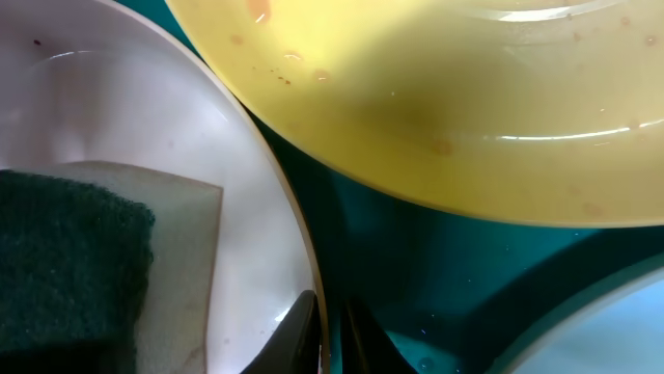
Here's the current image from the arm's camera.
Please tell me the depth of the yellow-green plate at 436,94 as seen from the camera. Looks like 8.6 centimeters.
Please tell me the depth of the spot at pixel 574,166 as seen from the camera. Looks like 7.6 centimeters.
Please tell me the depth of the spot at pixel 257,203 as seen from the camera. Looks like 10.3 centimeters.
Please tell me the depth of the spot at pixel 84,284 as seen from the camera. Looks like 8.7 centimeters.
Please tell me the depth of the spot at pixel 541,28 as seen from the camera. Looks like 7.8 centimeters.
